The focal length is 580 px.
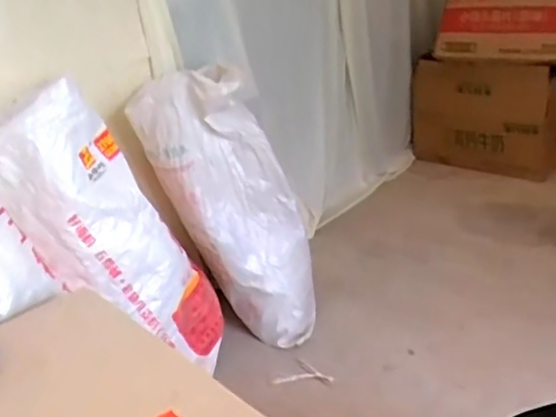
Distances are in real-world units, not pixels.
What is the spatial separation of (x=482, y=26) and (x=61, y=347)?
130.8 centimetres

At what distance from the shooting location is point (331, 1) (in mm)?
2161

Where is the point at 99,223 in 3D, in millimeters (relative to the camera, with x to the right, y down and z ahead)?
(-327, 27, 1065)

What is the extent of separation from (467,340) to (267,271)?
1.635ft

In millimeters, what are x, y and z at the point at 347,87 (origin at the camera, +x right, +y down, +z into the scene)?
(253, -437, 2095)

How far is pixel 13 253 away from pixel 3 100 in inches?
14.32

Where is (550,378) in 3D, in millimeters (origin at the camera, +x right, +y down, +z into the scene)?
(572, 357, 1218)

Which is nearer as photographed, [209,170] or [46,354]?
[46,354]

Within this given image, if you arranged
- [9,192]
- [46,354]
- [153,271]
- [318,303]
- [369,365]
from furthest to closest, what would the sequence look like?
1. [318,303]
2. [369,365]
3. [153,271]
4. [9,192]
5. [46,354]

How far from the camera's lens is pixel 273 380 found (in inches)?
51.53

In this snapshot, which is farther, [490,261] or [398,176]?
[398,176]

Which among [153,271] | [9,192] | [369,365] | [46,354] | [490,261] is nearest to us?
[46,354]

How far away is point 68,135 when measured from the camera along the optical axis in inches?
40.16

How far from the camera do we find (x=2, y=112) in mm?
1145

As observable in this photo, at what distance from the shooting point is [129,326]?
808 mm

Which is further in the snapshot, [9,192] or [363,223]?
[363,223]

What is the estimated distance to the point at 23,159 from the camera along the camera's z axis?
987 millimetres

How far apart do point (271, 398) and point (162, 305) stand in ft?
1.069

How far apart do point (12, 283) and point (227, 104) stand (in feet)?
1.723

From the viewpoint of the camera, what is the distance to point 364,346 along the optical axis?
135.7cm

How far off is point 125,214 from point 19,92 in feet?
1.096

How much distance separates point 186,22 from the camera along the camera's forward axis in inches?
59.45

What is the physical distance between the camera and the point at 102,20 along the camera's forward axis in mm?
1273
